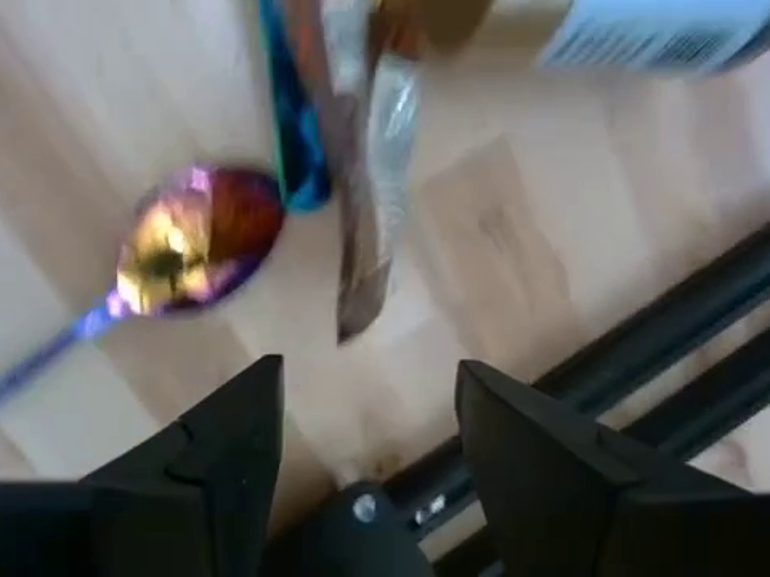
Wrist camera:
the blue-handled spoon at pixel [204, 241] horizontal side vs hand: left
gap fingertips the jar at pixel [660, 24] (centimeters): 14
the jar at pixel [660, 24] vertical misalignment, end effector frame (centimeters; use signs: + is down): -8
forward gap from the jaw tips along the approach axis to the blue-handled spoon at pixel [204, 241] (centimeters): 8
